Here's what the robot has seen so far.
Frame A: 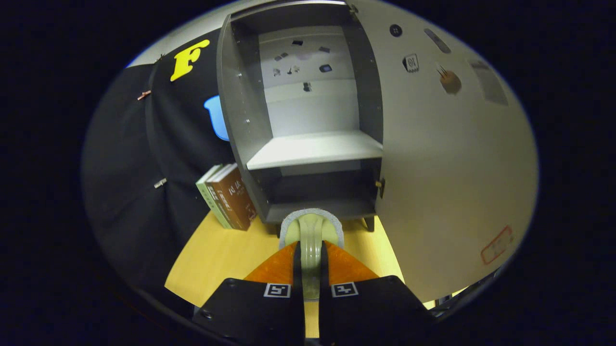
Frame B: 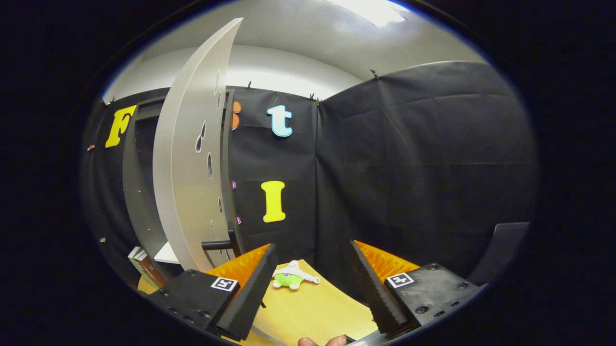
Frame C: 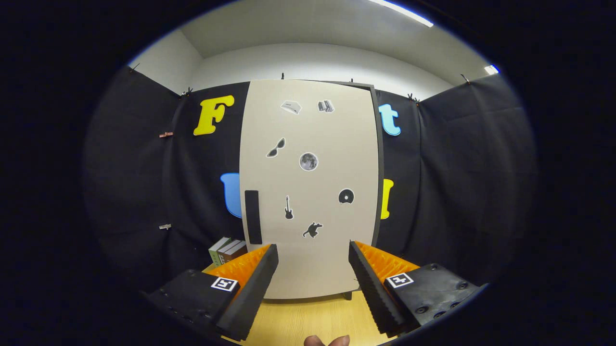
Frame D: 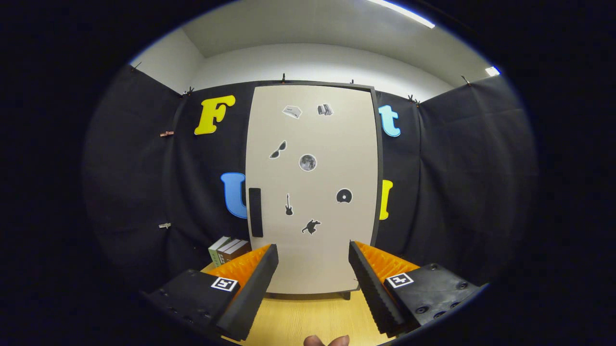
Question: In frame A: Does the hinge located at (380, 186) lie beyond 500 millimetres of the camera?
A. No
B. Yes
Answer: A

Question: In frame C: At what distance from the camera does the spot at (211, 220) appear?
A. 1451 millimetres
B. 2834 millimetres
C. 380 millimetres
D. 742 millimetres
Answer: D

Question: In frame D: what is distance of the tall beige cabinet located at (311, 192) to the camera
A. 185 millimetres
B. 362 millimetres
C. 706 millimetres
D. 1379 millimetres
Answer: B

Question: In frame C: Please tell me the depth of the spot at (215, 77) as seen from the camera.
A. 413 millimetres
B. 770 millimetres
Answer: B

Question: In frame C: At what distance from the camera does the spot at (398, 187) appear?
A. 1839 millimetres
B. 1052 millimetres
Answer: B

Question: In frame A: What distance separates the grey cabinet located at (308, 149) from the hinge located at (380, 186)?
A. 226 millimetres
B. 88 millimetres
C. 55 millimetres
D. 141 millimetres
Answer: A

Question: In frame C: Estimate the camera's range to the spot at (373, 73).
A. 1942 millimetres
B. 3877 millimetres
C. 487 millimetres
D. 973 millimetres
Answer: D

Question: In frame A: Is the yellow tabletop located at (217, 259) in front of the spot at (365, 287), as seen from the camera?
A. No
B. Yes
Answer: A

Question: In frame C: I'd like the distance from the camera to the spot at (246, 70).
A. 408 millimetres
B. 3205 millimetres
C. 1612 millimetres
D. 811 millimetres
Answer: D

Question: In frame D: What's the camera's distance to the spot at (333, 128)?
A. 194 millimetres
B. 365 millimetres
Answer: B

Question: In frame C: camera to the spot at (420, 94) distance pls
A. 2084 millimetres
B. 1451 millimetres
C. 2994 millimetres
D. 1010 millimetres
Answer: D

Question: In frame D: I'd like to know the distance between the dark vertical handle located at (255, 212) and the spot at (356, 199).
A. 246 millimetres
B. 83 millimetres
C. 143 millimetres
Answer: A

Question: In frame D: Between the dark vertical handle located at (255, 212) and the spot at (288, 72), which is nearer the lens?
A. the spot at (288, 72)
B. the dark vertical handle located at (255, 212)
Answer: B

